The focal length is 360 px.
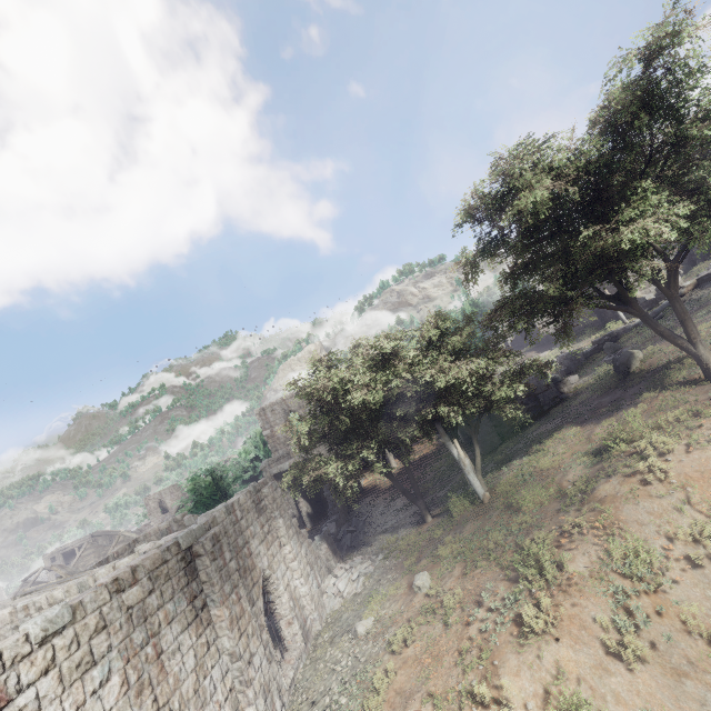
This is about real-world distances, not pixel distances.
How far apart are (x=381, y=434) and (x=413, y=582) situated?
6.05 metres

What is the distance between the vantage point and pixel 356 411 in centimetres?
1658

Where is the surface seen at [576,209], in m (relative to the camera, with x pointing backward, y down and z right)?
(-12.54, -5.15, 7.78)

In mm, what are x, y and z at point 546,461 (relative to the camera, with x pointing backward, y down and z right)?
(-14969, 4467, 8022)

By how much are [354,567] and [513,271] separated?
16958 millimetres

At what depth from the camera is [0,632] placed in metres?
10.7

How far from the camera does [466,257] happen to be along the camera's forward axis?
16875 mm

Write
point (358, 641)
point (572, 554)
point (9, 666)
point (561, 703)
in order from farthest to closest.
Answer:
point (358, 641), point (572, 554), point (561, 703), point (9, 666)

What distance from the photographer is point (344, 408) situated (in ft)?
55.4

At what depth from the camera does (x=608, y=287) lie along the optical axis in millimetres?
34844

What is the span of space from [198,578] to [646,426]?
48.7 feet

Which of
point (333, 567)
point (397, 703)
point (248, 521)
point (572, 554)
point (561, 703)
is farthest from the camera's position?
point (333, 567)

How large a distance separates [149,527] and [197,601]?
70.6 meters

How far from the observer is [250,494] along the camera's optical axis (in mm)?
14648

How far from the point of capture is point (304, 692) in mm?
11055

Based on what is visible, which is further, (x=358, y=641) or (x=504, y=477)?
(x=504, y=477)

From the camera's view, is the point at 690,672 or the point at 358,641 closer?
the point at 690,672

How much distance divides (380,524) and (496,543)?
11710mm

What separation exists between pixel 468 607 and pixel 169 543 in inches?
333

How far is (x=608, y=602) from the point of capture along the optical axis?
8156 millimetres

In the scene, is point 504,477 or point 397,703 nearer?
point 397,703

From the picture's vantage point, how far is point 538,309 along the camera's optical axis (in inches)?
623

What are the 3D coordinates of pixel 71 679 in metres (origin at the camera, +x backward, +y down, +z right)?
(-6.15, 5.60, -4.91)
